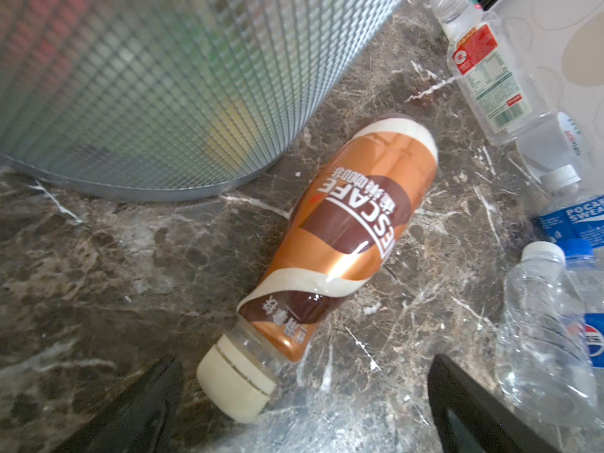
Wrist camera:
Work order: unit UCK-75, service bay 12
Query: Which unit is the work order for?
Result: UCK-75
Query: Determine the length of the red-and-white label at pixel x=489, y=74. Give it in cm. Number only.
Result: 11.3
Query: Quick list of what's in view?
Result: Plastic bottles, a metal mesh container, marbled surface, dark gripper fingers
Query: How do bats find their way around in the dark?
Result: Most bats use echolocation, making high-pitched calls and listening for the echoes.
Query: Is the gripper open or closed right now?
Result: Open
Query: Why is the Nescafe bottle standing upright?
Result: It isn't, it's lying on its side
